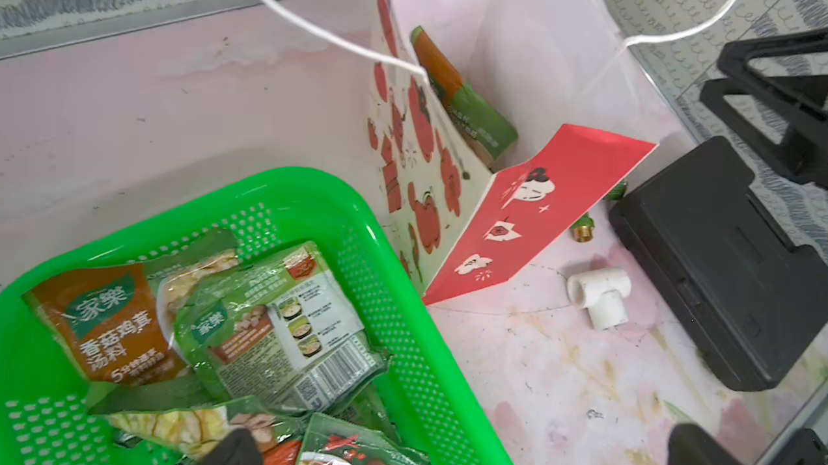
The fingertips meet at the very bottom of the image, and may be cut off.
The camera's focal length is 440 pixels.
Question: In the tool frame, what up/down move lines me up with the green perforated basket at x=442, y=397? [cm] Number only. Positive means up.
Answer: -19.1

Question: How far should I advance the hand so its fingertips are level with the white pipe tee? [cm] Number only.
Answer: 30.5

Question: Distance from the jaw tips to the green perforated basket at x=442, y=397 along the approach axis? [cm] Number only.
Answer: 17.6

